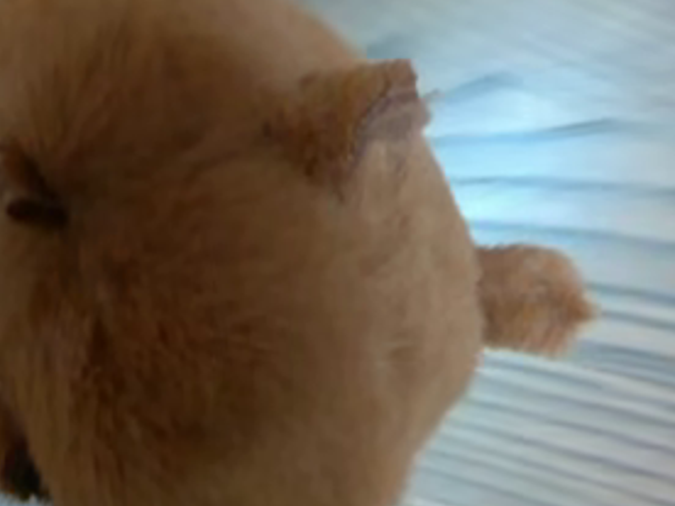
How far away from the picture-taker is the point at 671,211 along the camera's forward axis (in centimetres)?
23.9

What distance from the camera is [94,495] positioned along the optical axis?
0.071 m

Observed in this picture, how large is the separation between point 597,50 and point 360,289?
0.174 m

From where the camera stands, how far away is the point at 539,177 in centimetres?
23.4

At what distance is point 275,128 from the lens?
0.283 ft

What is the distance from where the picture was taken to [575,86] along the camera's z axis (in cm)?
23.2

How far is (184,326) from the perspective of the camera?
0.248 feet

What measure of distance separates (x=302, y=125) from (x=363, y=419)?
0.102 feet

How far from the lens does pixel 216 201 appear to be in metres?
0.081

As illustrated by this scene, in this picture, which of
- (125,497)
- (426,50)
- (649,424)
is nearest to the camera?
(125,497)

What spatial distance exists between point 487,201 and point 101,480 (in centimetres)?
17.7

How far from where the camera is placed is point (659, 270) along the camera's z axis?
241mm

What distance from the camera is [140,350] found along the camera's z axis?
0.245ft

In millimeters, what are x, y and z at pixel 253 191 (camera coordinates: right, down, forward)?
(-9, -6, 82)

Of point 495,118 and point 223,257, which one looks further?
point 495,118

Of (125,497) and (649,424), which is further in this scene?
(649,424)

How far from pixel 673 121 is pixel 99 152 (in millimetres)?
195

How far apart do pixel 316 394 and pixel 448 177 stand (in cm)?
16.1

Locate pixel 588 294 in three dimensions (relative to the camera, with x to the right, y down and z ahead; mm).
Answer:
(69, 11, 239)

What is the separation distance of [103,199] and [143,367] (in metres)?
0.019

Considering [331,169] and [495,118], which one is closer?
[331,169]

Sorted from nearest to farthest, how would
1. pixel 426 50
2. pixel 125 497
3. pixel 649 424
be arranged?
pixel 125 497 < pixel 426 50 < pixel 649 424

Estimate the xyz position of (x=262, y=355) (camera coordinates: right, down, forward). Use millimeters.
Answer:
(-7, 10, 76)
